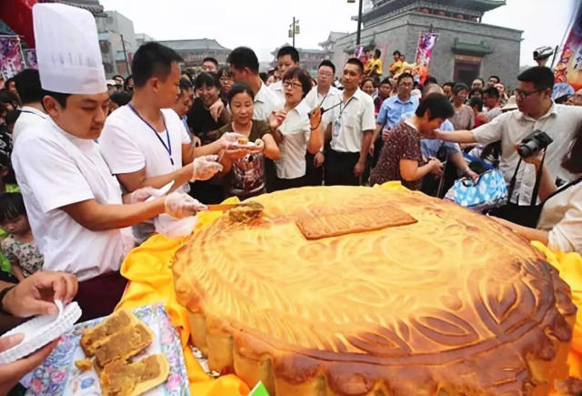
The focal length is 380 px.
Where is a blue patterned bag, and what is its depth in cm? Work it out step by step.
Location: (482, 191)
Edge pixels: (454, 196), (506, 187)
Size in the image = sqrt((506 - 454)^2 + (196 - 187)^2) = 53 px
Real size ≈ 26.4 cm
Depth = focal length * real size / size in the image = 380 * 26.4 / 53 = 189.3 cm
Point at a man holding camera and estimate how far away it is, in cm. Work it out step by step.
Location: (524, 128)
Edge pixels: (496, 214), (551, 72)
Size in the image = sqrt((551 - 496)^2 + (214 - 72)^2) = 152 px
Real size ≈ 79.3 cm
Depth = focal length * real size / size in the image = 380 * 79.3 / 152 = 198.2 cm
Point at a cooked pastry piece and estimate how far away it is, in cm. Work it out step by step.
Location: (351, 221)
Edge pixels: (297, 226), (414, 218)
Size in the image = sqrt((414 - 297)^2 + (226 - 218)^2) = 117 px
Real size ≈ 39.4 cm
Depth = focal length * real size / size in the image = 380 * 39.4 / 117 = 128.0 cm
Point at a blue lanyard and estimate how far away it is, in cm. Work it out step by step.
Location: (156, 133)
Edge pixels: (130, 103), (173, 165)
Size in the image = sqrt((173 - 130)^2 + (165 - 103)^2) = 75 px
Real size ≈ 30.0 cm
Depth = focal length * real size / size in the image = 380 * 30.0 / 75 = 152.0 cm
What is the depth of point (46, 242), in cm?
118.2
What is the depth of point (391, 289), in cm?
100.3
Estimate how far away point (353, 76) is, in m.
2.623
